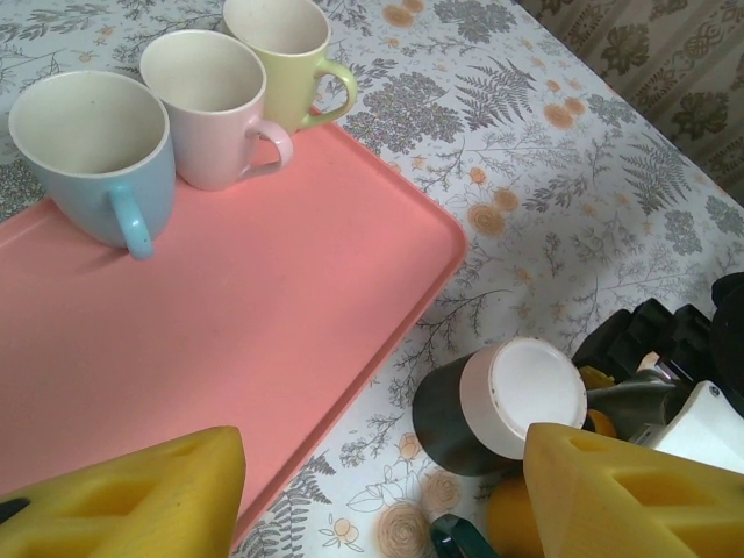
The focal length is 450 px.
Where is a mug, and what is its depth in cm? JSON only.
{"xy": [91, 130], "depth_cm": 29.0}
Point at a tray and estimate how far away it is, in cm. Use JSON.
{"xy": [285, 279], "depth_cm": 36.5}
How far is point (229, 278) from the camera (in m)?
0.352
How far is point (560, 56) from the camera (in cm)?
62.8
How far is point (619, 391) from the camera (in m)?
0.294
